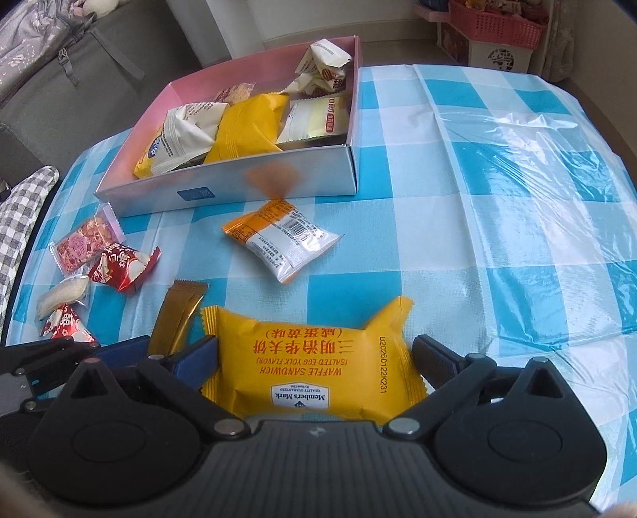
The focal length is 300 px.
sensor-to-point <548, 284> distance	6 in.
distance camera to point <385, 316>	5 in.
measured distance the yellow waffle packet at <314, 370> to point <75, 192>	17 in.
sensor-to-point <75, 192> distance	13 in.
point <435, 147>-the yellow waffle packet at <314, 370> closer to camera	The yellow waffle packet at <314, 370>.
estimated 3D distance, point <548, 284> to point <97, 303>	14 in.
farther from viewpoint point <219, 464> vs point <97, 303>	Point <97, 303>.
